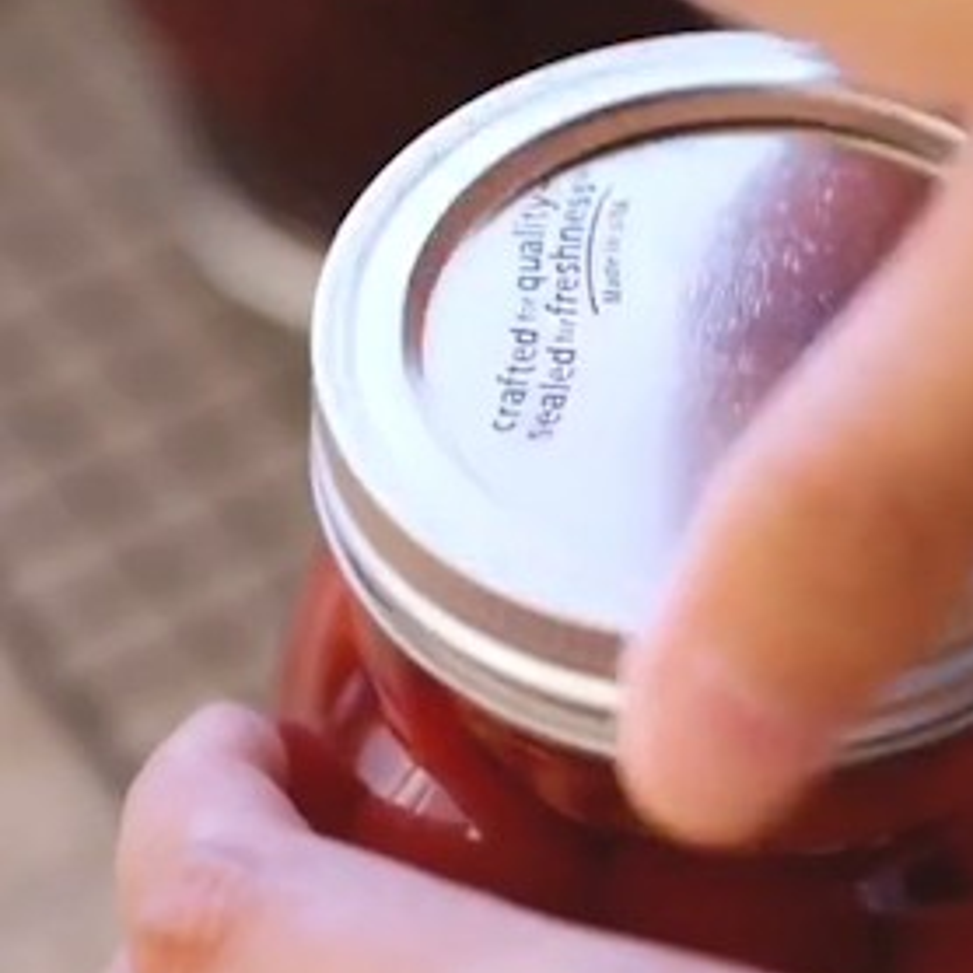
How long is it, the red cherry at pixel (747, 911)? Measure in centimetres.
2.2 centimeters
At what distance from the camera does the silver lid at pixel (642, 369) appear? Measure in centimetres.
35.5 centimeters
Using depth, how far is the red cherry at pixel (747, 911) from the glass jar at pixel (579, 505)? Measure in centimetres.
3.6 centimeters
